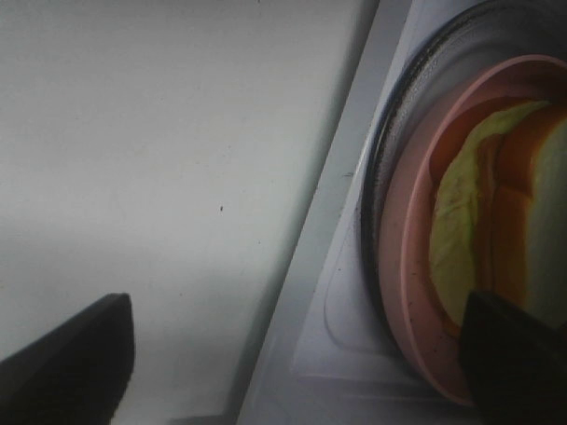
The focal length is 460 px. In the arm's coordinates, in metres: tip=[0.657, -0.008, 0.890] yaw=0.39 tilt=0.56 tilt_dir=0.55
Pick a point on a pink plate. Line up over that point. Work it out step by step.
Pink plate: pixel (533, 76)
Where the gripper would land: (141, 198)
Gap right in the picture ≈ 0.222 m
Gap up in the picture ≈ 0.062 m
Picture right, in the arm's axes = (cos(yaw), sin(yaw)) = (cos(0.39), sin(0.39)) = (0.925, 0.380)
Picture up, in the arm's axes = (-sin(yaw), cos(yaw)) = (-0.380, 0.925)
Move = gap right * picture right + gap up * picture up = 0.222 * (0.925, 0.380) + 0.062 * (-0.380, 0.925) = (0.182, 0.142) m
Target = tip + move = (0.657, -0.008) + (0.182, 0.142) = (0.839, 0.134) m
Distance to move = sqrt(0.182^2 + 0.142^2) = 0.231 m
Lined up to begin with (within 0.02 m)? 0.231 >= 0.02, so no
